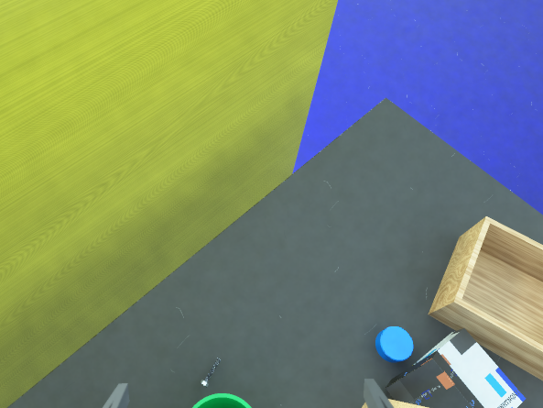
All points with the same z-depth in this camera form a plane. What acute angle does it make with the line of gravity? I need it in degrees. 62
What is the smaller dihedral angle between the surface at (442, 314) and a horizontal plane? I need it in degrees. 90
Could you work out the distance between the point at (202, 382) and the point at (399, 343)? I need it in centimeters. 27.1
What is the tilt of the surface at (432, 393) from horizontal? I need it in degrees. 45
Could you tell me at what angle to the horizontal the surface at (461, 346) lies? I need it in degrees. 0
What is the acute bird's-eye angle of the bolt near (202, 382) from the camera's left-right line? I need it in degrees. 60
